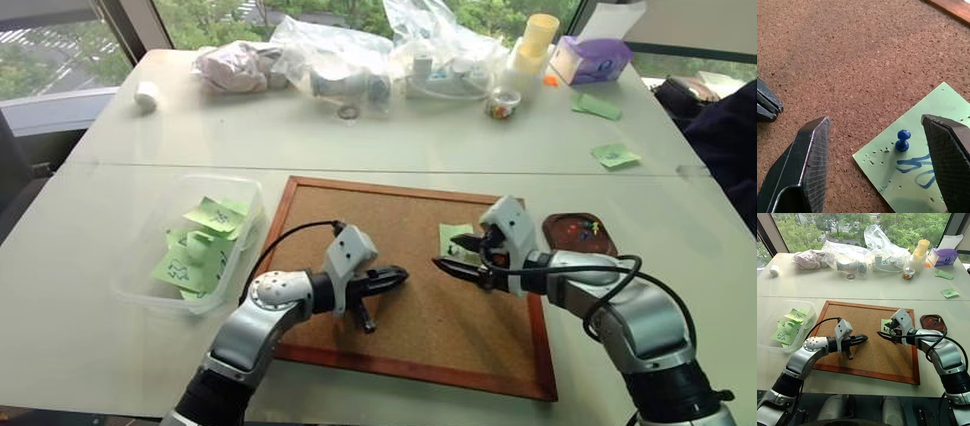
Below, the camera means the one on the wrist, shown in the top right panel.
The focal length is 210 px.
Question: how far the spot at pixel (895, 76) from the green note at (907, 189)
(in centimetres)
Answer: Roughly 7.3 centimetres in a straight line.

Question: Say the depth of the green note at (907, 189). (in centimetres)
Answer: 10.4 centimetres.

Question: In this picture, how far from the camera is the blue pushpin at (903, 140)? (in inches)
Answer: It's 4.4 inches away.

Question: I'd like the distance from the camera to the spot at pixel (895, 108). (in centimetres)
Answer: The camera is 13.1 centimetres from the spot at pixel (895, 108).

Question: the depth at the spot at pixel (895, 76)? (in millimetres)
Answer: 143 millimetres from the camera.

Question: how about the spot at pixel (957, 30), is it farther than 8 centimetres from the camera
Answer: Yes

